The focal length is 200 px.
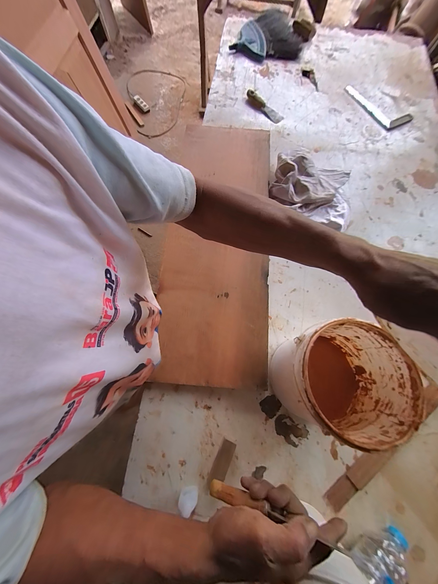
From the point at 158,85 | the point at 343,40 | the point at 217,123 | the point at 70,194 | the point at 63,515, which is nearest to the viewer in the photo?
the point at 70,194

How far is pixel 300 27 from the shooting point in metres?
0.82

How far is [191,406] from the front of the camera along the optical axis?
45.7 cm

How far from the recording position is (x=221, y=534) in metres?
0.21

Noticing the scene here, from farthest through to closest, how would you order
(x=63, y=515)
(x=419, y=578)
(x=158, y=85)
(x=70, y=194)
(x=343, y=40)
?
(x=158, y=85), (x=343, y=40), (x=419, y=578), (x=63, y=515), (x=70, y=194)

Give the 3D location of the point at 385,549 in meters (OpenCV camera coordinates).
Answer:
(0.296, 0.456, 0.361)

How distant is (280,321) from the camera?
20.28 inches

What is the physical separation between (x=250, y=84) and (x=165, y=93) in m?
1.73

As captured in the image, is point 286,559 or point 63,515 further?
point 63,515

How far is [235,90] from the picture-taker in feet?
2.45

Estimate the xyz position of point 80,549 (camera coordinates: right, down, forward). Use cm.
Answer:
(-14.9, 27.8, 22.0)

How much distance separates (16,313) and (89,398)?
0.522 feet

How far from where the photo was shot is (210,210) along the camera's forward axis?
0.919 feet

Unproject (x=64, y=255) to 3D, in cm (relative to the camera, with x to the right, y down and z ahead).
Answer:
(-13.1, -3.1, 17.2)

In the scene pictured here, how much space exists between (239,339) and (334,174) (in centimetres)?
60.7

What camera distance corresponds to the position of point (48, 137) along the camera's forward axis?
0.15 meters

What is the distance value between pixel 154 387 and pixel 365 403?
43.7 centimetres

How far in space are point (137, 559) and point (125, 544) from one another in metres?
0.02

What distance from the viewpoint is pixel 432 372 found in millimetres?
283

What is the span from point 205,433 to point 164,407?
105 millimetres

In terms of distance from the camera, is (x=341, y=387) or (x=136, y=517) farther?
(x=341, y=387)

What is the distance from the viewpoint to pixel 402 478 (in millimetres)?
424

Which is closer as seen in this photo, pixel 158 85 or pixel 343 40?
pixel 343 40
